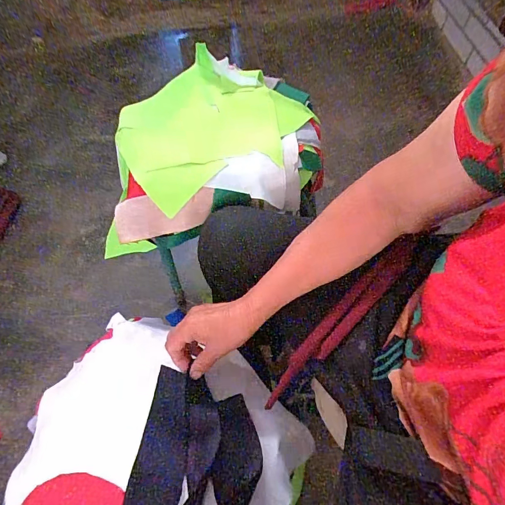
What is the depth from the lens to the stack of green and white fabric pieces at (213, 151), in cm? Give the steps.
Edges: (115, 152), (321, 152)
Real size across the view ≈ 35.9 cm
Apparent size = 321 − 115 = 206 px
Focal length ≈ 360 px
Depth = focal length × real size ÷ apparent size = 360 × 35.9 ÷ 206 = 62.7 cm
